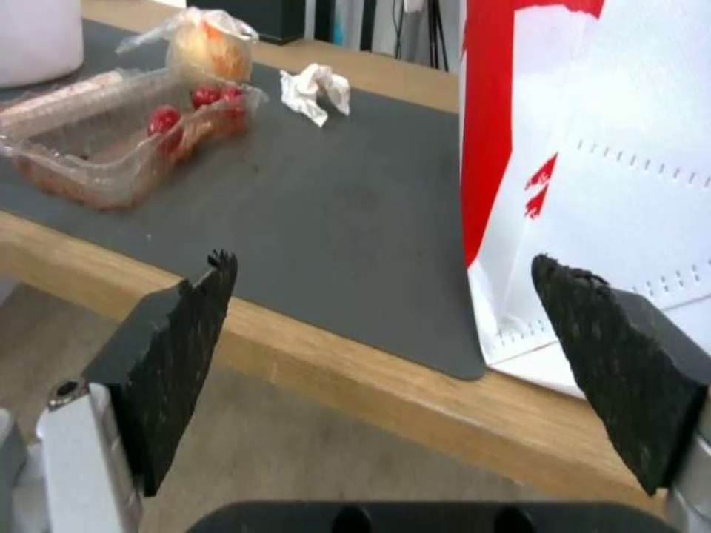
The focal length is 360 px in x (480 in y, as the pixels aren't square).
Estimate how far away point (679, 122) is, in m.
0.137
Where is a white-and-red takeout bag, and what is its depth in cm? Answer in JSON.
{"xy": [586, 93], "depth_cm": 14.8}
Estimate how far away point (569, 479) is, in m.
0.183
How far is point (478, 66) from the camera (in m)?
0.197
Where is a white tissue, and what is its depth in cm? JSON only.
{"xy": [300, 89], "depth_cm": 40.2}
